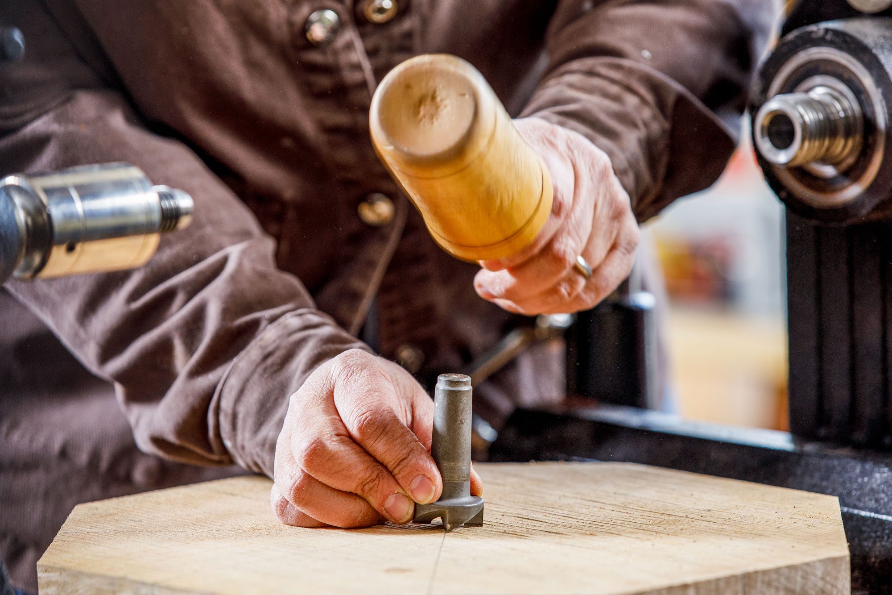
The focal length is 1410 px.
Teleop here, how wide is the threaded metal fitting at (809,128) so I can set the jaws? Use cm. Format: JSON -> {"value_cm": 3.5}
length the pale wooden plank at (488,556) please
Use cm. Format: JSON -> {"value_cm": 35.0}
The pale wooden plank at (488,556) or the threaded metal fitting at (809,128), farther from camera? Format: JSON -> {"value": "threaded metal fitting"}
So how far is the threaded metal fitting at (809,128) from the pale wooden plank at (488,556)? Use cm. Format: JSON -> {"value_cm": 27.6}
